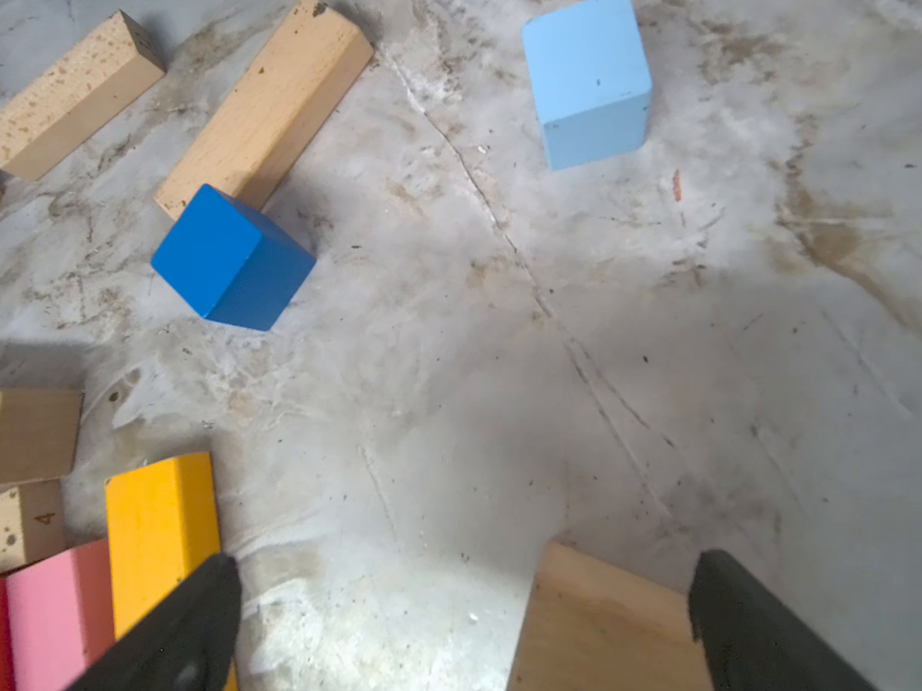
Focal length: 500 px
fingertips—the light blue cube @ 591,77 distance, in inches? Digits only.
4.4
